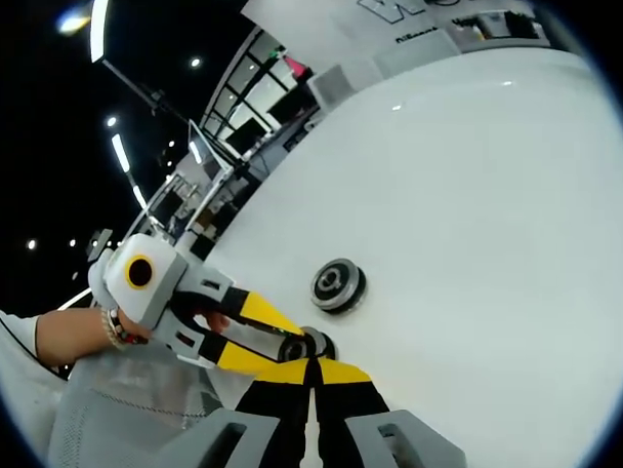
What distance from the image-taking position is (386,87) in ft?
2.112

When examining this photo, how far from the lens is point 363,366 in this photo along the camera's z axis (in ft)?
0.368

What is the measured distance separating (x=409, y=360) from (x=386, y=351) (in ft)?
0.054

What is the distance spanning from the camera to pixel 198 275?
0.165 meters

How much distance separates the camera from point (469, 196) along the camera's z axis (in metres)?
0.139

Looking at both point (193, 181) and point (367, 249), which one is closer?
point (367, 249)

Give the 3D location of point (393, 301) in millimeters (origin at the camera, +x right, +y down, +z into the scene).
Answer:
(55, 44, 131)

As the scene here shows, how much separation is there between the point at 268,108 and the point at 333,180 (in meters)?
3.924

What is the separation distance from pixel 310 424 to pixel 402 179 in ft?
0.778

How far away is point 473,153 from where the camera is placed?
0.163 meters

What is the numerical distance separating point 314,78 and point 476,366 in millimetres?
1743

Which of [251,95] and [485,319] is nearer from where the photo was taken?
[485,319]

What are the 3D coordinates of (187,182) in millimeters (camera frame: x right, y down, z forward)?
(-3088, -1349, 4662)

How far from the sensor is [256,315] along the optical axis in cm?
14.1

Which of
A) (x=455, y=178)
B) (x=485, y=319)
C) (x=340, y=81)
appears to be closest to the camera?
(x=485, y=319)

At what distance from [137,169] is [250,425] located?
5151 mm

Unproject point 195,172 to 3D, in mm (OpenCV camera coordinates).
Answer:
(-2901, -1584, 4734)

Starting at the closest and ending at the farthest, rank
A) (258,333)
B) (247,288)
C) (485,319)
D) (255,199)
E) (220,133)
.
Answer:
1. (485,319)
2. (258,333)
3. (247,288)
4. (255,199)
5. (220,133)

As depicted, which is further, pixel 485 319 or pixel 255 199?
pixel 255 199

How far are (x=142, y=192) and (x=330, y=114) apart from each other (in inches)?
205.70

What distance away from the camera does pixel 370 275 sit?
0.160 meters

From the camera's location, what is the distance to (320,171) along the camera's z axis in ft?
1.301

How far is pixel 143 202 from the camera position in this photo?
13.862 feet
